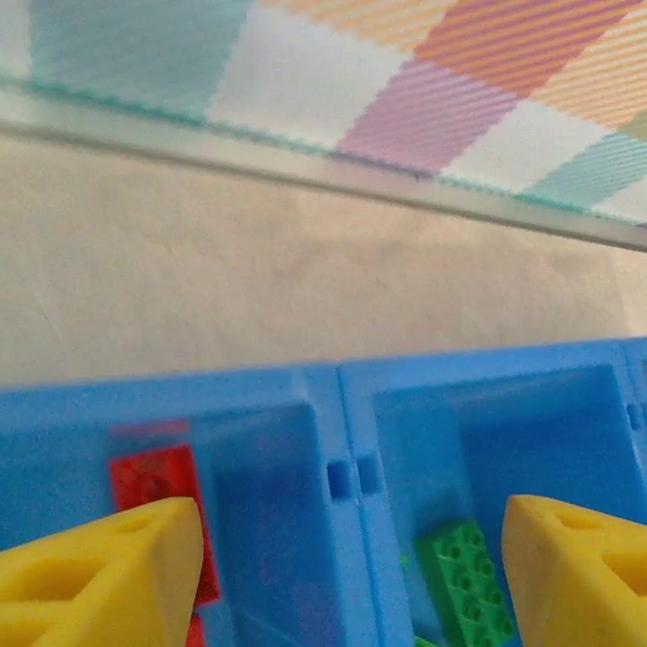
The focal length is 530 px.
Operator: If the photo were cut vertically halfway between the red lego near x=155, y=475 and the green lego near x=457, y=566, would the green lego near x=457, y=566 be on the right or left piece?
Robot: right
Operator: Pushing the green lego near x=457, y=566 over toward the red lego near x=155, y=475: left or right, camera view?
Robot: left
